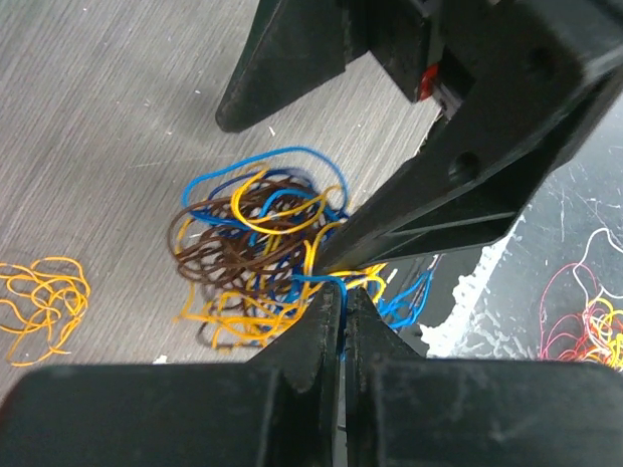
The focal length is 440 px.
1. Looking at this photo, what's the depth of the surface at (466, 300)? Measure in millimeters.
413mm or so.
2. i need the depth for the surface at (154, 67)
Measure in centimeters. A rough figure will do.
It's about 30cm away.
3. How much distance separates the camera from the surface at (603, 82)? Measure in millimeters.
About 84mm from the camera.
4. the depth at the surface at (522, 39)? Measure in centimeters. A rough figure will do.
That's 9cm.
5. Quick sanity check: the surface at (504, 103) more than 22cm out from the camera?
no
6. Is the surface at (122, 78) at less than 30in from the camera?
yes
